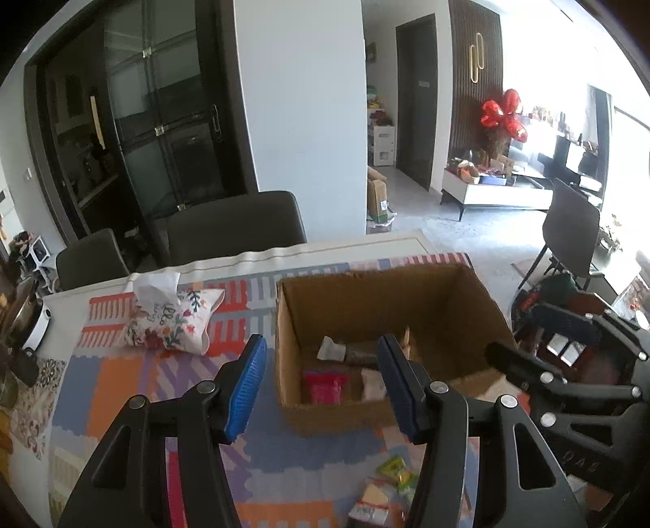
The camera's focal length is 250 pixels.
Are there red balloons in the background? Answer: Yes, there are shiny red balloons in the background.
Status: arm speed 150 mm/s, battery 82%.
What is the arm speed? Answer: The arm speed is 150 mm/s.
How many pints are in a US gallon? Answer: 8 pints
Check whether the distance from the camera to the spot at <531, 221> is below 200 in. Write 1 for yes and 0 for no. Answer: 1
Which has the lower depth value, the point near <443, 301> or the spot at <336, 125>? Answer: the point near <443, 301>
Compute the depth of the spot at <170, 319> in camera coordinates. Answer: 14.3 in
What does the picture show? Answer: A robot's black gripper arms reach over a dining table with a patterned cloth, an open box and a tissue pouch, in a bright home.
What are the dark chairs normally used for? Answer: Sitting on
